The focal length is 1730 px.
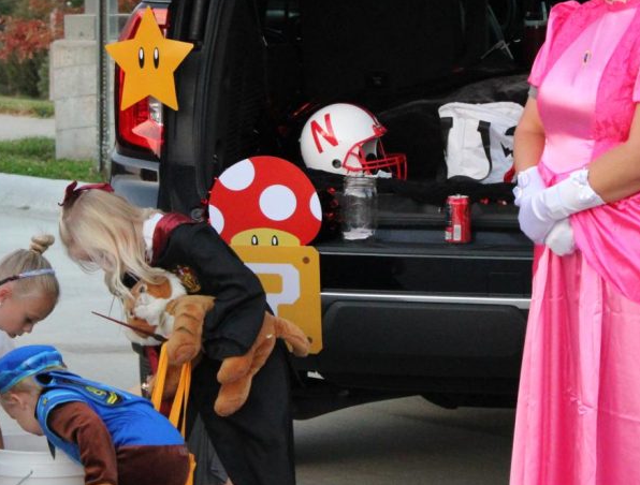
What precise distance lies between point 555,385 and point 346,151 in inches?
56.2

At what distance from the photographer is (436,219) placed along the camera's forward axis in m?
5.02

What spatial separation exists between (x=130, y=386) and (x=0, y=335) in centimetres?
225

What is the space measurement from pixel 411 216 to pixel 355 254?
1.19ft

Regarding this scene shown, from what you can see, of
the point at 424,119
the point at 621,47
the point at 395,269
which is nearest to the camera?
the point at 621,47

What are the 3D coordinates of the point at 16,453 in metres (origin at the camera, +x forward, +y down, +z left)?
(4.18, 0.51, 0.73)

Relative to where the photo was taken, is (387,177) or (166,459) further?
(387,177)

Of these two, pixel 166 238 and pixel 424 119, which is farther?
pixel 424 119

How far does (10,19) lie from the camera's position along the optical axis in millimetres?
21189

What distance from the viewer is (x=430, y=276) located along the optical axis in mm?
4717

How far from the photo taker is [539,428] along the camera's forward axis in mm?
4125

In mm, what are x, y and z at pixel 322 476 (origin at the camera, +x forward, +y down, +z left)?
(5600, 754, -8)

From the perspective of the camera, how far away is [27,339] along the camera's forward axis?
7378mm

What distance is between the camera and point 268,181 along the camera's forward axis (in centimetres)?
477

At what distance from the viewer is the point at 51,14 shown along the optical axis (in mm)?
19518

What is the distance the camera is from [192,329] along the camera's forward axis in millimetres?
4218

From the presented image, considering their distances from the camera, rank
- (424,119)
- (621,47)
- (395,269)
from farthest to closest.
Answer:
(424,119)
(395,269)
(621,47)

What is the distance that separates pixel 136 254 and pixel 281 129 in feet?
5.20

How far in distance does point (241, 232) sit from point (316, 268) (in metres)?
0.24

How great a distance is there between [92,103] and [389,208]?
24.2ft

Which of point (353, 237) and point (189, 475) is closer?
point (189, 475)

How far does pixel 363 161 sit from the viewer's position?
534cm

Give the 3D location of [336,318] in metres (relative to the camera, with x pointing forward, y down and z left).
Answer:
(4.67, 0.20, -0.04)
